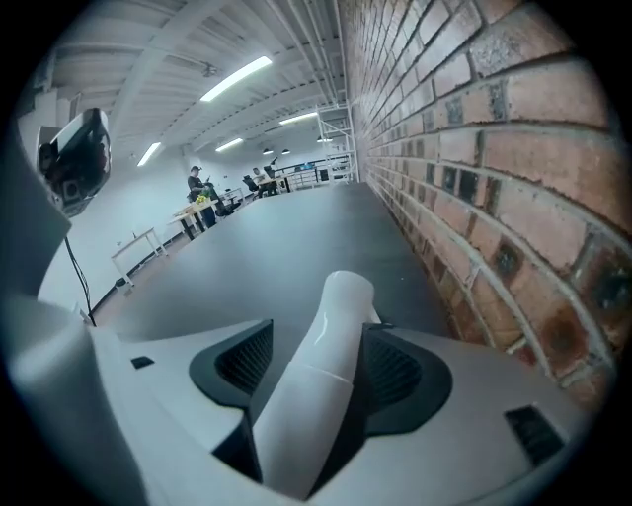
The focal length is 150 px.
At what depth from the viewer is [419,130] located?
0.271 meters

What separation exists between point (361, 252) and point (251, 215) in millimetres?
575

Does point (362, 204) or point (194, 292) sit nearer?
point (194, 292)

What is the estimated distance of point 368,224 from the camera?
364mm

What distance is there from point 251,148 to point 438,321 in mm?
6517

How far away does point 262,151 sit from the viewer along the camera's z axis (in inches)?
189.72

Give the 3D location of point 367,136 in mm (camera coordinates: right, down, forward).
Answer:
(452, -992, 1085)

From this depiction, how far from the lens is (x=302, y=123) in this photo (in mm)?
4248

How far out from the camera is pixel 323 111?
7.181 feet

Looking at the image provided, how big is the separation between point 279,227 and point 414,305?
1.309 ft

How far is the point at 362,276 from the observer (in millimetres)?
220

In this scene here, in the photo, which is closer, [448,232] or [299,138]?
[448,232]

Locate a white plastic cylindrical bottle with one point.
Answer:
(314,405)

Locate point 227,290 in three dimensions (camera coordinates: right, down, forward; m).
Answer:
(-0.159, 0.073, 0.238)

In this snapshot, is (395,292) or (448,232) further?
(448,232)

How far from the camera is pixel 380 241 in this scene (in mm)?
293

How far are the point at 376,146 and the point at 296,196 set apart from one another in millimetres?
627

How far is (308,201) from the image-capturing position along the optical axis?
0.675m
